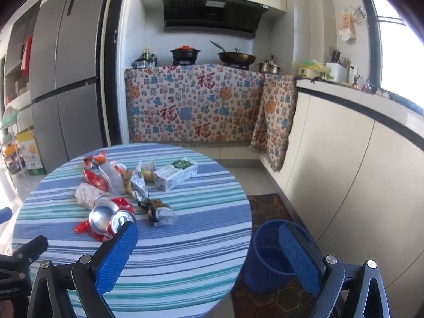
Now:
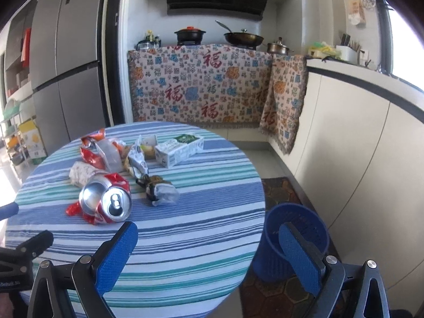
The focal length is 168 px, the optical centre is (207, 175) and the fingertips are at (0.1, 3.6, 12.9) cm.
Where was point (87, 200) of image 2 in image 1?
[97, 221]
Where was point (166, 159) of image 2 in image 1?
[164, 183]
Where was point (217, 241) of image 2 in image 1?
[210, 256]
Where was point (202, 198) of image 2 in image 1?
[196, 220]
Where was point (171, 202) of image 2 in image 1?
[170, 223]
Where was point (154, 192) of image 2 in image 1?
[156, 215]
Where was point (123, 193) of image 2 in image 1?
[129, 216]
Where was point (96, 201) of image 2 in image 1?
[106, 223]
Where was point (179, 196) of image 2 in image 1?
[176, 217]
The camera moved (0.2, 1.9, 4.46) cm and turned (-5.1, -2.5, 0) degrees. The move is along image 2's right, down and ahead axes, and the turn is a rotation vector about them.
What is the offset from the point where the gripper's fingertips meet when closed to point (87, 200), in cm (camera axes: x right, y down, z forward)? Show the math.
In image 1: (97, 221)
Lens distortion: too large to triangulate
Estimated depth ≈ 20.1 cm
Right of the camera ≈ -17.8 cm
Down from the camera ≈ 3.7 cm
Offset = (right, down, depth) - fingertips = (-17.8, 3.7, 20.1) - (0.1, 3.6, 12.9) = (-17.9, 0.1, 7.2) cm
Is that point where the fingertips would close? no
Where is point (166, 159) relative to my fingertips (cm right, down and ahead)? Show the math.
In image 1: (164, 183)
Lens distortion: small
With the camera's turn undone = (164, 183) rotated by (5.1, 2.5, 0) degrees = (172, 168)
Shift in y = 168 - 159 = 9 px, too small to triangulate
Estimated depth ≈ 33.5 cm
Right of the camera ≈ -8.3 cm
Down from the camera ≈ -3.3 cm
Offset = (right, down, depth) - fingertips = (-8.3, -3.3, 33.5) - (0.1, 3.6, 12.9) = (-8.4, -6.9, 20.6) cm
Is that point where the fingertips would close? no
